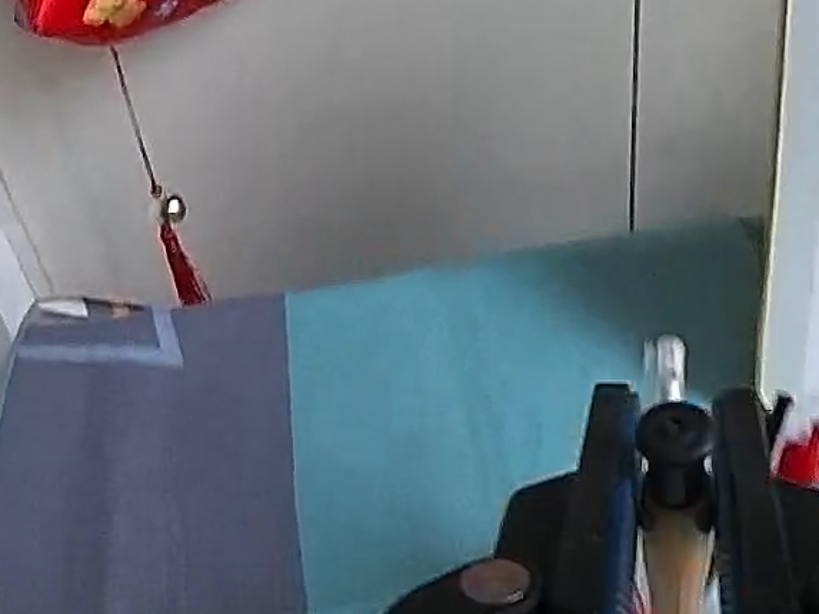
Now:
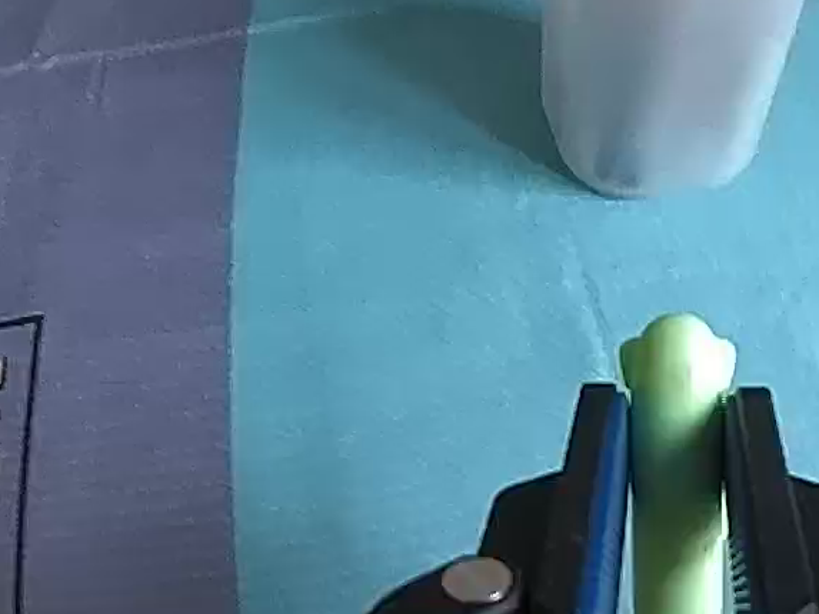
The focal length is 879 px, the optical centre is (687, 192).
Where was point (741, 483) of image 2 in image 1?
on the gripper
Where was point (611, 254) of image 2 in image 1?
out of view
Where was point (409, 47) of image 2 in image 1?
out of view
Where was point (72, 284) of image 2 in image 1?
out of view
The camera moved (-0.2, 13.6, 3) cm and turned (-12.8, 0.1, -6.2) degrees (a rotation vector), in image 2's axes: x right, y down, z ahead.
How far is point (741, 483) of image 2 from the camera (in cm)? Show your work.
Same point in image 1: it moves with the camera, so can't triangulate
Estimated depth ≈ 9.7 cm
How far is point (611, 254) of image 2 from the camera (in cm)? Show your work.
Same point in image 1: out of view, so can't triangulate
Estimated depth ≈ 24.6 cm
